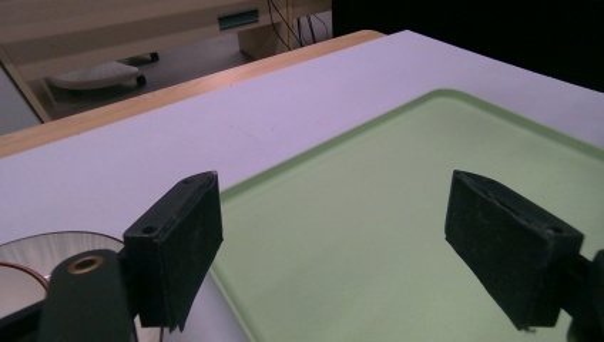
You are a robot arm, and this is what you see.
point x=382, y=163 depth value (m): 0.315
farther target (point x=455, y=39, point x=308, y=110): point x=455, y=39
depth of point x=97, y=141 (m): 0.345
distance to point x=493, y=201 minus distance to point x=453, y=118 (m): -0.297
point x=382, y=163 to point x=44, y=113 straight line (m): 1.322
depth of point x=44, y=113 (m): 1.124
